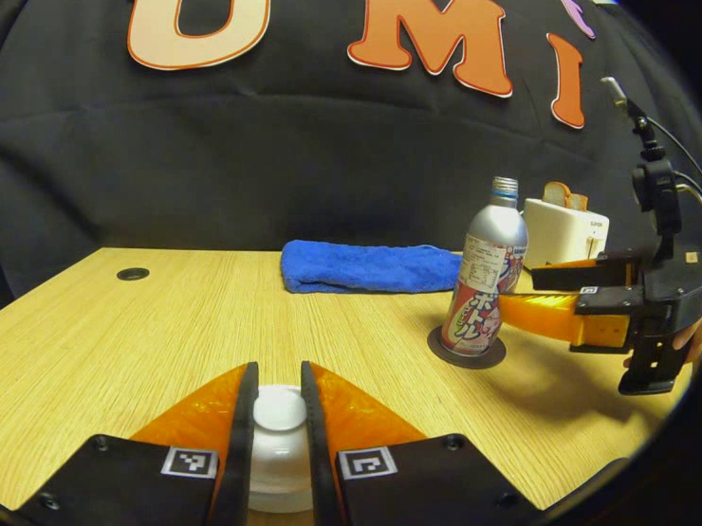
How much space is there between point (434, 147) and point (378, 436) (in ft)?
1.798

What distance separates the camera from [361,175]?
0.529 m

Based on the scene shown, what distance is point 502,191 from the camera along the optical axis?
243 mm

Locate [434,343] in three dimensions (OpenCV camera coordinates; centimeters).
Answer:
(9.8, 10.1, 32.3)

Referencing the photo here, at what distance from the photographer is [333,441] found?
86 mm

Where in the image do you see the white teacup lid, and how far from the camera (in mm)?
(279, 442), 93 mm

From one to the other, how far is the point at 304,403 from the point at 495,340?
11.60 inches

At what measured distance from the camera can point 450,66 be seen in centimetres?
43.2

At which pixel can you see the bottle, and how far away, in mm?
(486, 276), 260 mm

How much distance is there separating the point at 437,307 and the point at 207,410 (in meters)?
0.367

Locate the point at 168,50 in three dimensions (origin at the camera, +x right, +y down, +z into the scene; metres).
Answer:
(-0.285, -0.423, 0.328)

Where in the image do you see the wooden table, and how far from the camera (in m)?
(120, 342), 0.240 m

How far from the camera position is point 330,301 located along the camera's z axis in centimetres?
41.1

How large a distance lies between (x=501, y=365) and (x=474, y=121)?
18.72 inches

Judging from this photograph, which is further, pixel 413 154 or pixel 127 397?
pixel 413 154

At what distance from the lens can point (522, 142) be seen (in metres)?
0.512

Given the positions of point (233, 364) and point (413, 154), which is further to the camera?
point (413, 154)

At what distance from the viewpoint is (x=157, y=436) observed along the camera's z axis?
2.74 inches

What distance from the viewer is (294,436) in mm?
97

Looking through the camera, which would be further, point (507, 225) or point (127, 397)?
point (507, 225)
